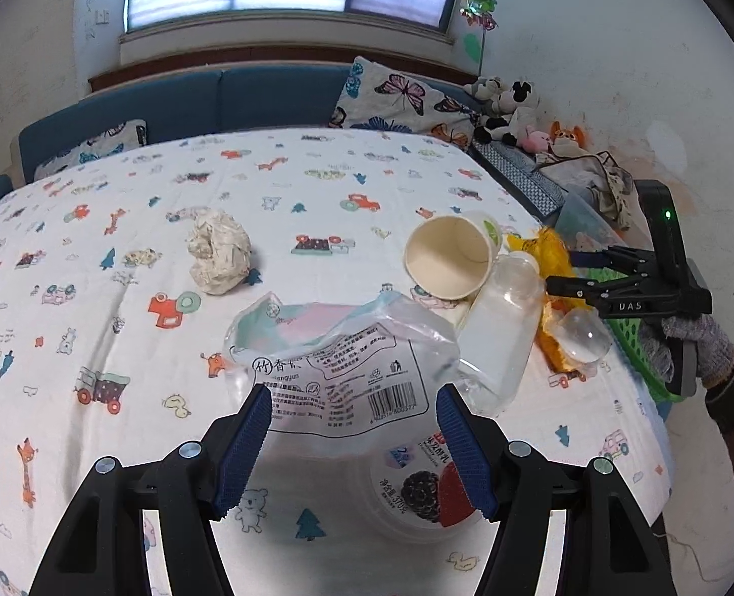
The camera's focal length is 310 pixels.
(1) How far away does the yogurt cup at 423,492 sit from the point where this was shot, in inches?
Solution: From where the picture was taken, the yogurt cup at 423,492 is about 5.4 inches away.
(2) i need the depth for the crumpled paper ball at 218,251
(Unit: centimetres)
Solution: Measured from the camera, the crumpled paper ball at 218,251 is 19.4 centimetres away.
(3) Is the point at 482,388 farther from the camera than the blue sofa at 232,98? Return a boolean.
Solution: false
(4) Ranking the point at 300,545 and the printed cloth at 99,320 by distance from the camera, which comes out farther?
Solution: Of the two, the point at 300,545 and the printed cloth at 99,320, the farther is the printed cloth at 99,320.
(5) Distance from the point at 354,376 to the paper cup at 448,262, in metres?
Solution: As the crow flies, the paper cup at 448,262 to the point at 354,376 is 0.153 metres.
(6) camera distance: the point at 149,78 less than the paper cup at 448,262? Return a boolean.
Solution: false
